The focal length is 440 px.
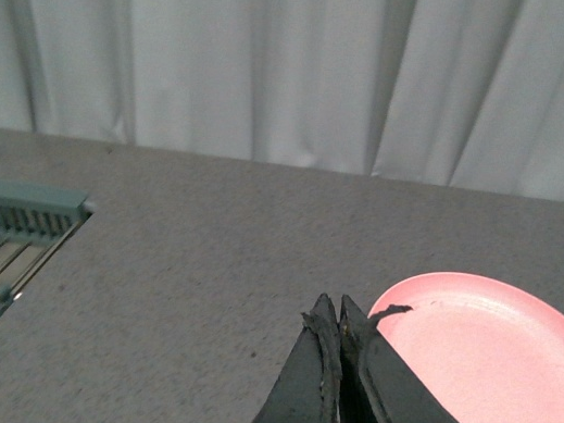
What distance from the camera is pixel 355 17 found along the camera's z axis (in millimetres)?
591

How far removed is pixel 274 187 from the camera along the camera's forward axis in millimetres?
672

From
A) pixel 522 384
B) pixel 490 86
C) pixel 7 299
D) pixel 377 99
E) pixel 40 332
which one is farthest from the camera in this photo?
pixel 377 99

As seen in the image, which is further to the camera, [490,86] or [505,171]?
[505,171]

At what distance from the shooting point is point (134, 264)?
50.5cm

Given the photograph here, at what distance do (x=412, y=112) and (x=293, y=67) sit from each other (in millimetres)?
186

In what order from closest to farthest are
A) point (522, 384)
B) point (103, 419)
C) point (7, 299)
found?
point (103, 419)
point (522, 384)
point (7, 299)

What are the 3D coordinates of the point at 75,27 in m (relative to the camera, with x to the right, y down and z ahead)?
(-0.311, -0.277, 0.666)

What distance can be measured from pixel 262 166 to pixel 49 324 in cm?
40.5

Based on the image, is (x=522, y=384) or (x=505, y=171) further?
(x=505, y=171)

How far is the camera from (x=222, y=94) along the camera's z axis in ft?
2.254

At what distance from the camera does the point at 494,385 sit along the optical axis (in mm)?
381

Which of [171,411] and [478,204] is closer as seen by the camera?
[171,411]

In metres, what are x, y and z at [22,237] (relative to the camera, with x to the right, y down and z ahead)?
(-0.370, 0.037, 0.619)

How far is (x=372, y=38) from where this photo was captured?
0.601 metres

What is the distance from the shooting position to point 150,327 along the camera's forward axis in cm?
42.7

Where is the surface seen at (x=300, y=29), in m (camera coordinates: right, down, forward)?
(0.026, -0.254, 0.617)

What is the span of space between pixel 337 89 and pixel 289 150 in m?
0.129

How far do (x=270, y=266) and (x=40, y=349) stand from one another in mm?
248

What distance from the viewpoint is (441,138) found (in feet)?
2.183

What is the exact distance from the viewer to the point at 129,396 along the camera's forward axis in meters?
0.363

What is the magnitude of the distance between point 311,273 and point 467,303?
17.5cm
